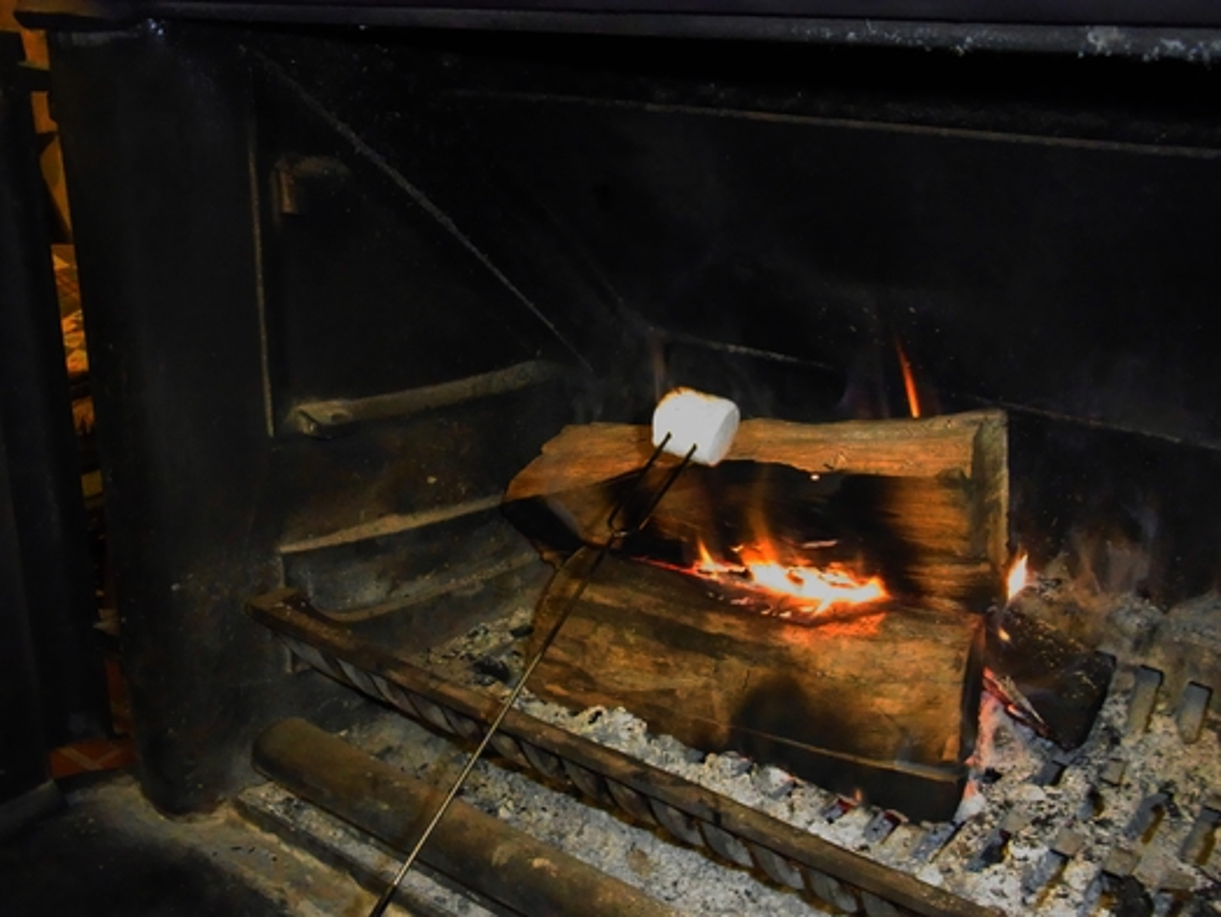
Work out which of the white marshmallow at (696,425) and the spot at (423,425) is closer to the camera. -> white marshmallow at (696,425)
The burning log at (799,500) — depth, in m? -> 0.794
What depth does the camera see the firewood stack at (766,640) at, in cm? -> 81.5
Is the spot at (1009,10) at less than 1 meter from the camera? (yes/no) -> Yes
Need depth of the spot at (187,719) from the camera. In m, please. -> 0.811
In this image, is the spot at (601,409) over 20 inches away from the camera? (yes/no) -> Yes
